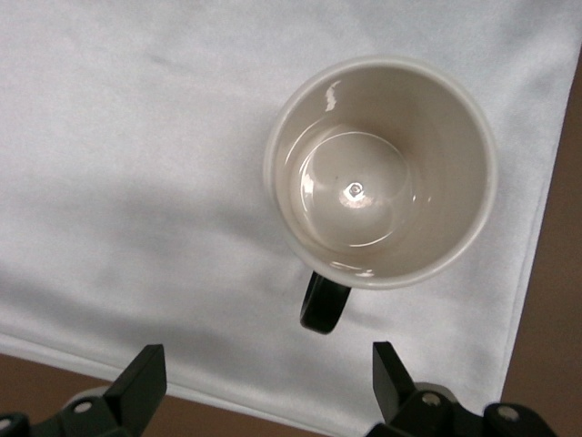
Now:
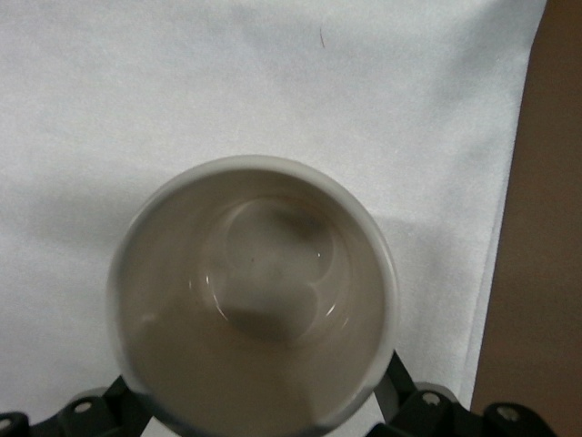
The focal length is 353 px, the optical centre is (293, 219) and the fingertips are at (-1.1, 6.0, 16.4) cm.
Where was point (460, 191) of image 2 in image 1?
[522, 117]
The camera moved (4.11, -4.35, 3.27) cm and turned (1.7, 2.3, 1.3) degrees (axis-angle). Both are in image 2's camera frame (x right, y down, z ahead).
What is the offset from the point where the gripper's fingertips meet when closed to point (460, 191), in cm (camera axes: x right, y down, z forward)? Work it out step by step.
Match in image 1: (522, 117)
Lens distortion: small
Without the rotation = (522, 117) rotated by (-1.7, -2.3, -1.3) degrees = (498, 126)
Parallax in y = 126 - 191 = -65 px
Pixels from centre = 126 - 219 = -93 px
Depth = (focal length * move down - pixels from centre * move ahead) / parallax = (353 * (-4.35) - (-93) * 3.27) / (-65) = (-1535.55 - (-304.11)) / (-65) = -1231.44 / (-65) = 18.9 cm
Right of the camera = (x - centre x) * depth / focal length = (460 - 293) * 18.9 / 353 = 8.9 cm
Down from the camera = (y - centre y) * depth / focal length = (191 - 219) * 18.9 / 353 = -1.5 cm
Offset = (right, down, depth) - fingertips = (8.9, -1.5, 18.9) - (-1.1, 6.0, 16.4) = (10.0, -7.5, 2.5) cm
Would closing now pinch that exact spot? no
